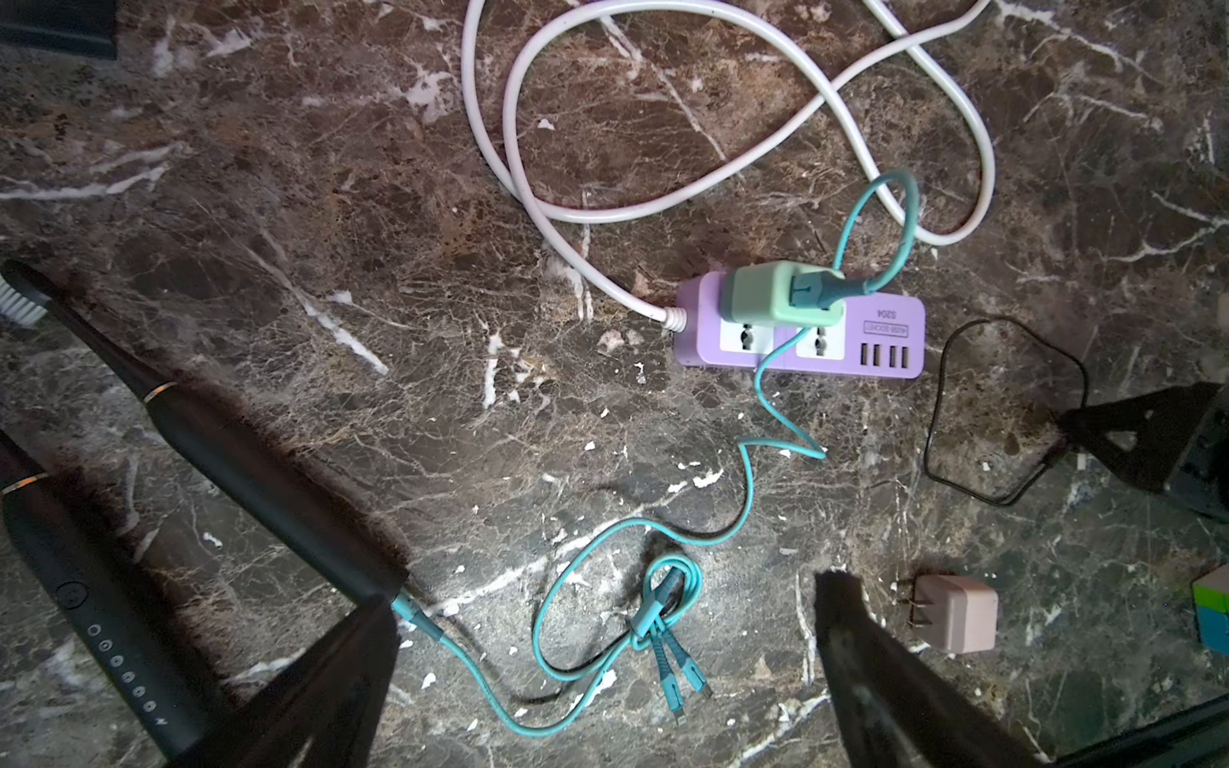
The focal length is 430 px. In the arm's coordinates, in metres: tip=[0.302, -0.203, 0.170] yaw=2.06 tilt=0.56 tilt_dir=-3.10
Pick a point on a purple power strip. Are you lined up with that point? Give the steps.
Purple power strip: pixel (891, 333)
Where the gripper would land: (532, 478)
Gap right in the image ≈ 0.220 m
Gap up in the image ≈ 0.079 m
Image right, in the arm's axes = (cos(yaw), sin(yaw)) = (cos(2.06), sin(2.06)) = (-0.470, 0.883)
Image up, in the arm's axes = (-sin(yaw), cos(yaw)) = (-0.883, -0.470)
Move = gap right × image right + gap up × image up = 0.220 × (-0.470, 0.883) + 0.079 × (-0.883, -0.470) = (-0.173, 0.157) m
Target = tip + move = (0.302, -0.203) + (-0.173, 0.157) = (0.129, -0.046) m
Length of the move = √((-0.173)² + 0.157²) = 0.234 m
Lined up (within 0.02 m)? 0.234 ≥ 0.02, so no
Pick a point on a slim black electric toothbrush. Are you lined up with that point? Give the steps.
Slim black electric toothbrush: pixel (265, 479)
Where the gripper would land: (532, 478)
Gap right in the image ≈ -0.123 m
Gap up in the image ≈ 0.010 m
Image right, in the arm's axes = (cos(yaw), sin(yaw)) = (cos(2.06), sin(2.06)) = (-0.470, 0.883)
Image up, in the arm's axes = (-sin(yaw), cos(yaw)) = (-0.883, -0.470)
Move = gap right × image right + gap up × image up = -0.123 × (-0.470, 0.883) + 0.010 × (-0.883, -0.470) = (0.049, -0.113) m
Target = tip + move = (0.302, -0.203) + (0.049, -0.113) = (0.351, -0.316) m
Length of the move = √(0.049² + (-0.113)²) = 0.123 m
Lined up (within 0.02 m)? 0.123 ≥ 0.02, so no
